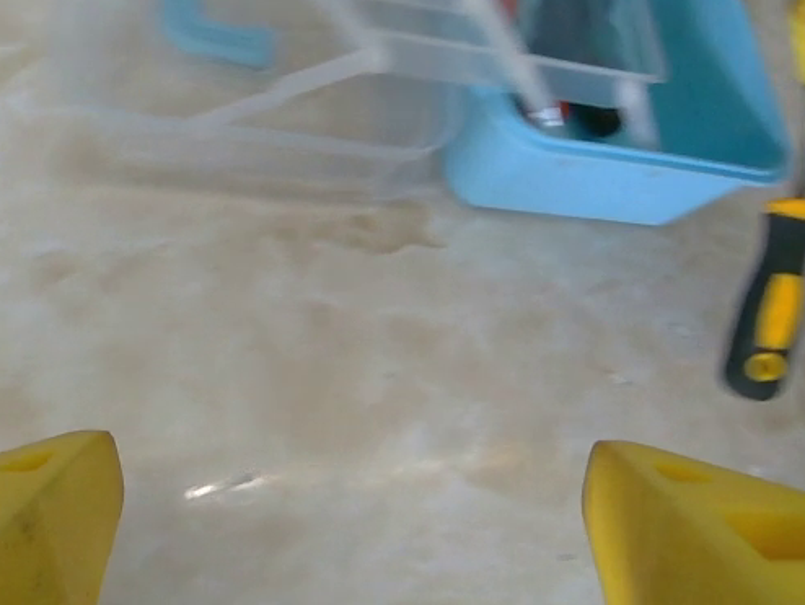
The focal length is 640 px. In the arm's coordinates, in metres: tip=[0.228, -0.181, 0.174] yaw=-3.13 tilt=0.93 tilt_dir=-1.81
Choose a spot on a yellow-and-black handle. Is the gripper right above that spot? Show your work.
Yellow-and-black handle: at (768, 328)
Spot straight below the gripper: (212, 507)
Gap right in the picture: about 0.140 m
Gap up in the picture: about 0.046 m
Picture right, in the arm's axes = (cos(yaw), sin(yaw)) = (cos(-3.13), sin(-3.13)) = (-1.000, -0.012)
Picture up, in the arm's axes = (-sin(yaw), cos(yaw)) = (0.012, -1.000)
Move = gap right * picture right + gap up * picture up = 0.140 * (-1.000, -0.012) + 0.046 * (0.012, -1.000) = (-0.139, -0.048) m
New position = tip + move = (0.228, -0.181) + (-0.139, -0.048) = (0.089, -0.229) m
Length of the move = sqrt((-0.139)^2 + (-0.048)^2) = 0.147 m
Lined up (within 0.02 m)? 0.147 >= 0.02, so no
